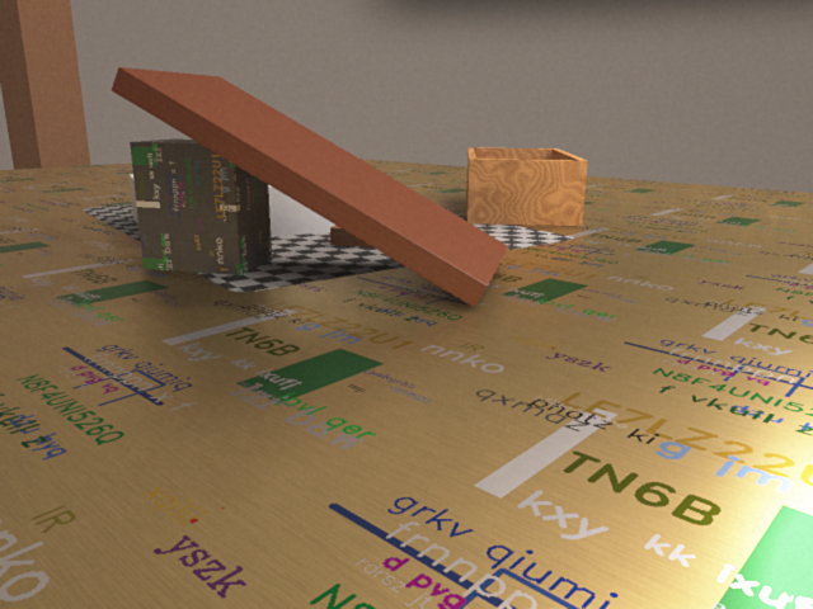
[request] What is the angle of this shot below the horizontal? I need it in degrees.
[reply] 16
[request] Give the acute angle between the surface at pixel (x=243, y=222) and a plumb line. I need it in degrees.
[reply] 0
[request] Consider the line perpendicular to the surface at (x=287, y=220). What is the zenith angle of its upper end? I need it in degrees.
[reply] 90
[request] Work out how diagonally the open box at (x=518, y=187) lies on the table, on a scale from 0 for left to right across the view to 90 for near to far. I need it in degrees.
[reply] 85
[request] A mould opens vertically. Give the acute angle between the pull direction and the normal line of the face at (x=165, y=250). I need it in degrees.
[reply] 90
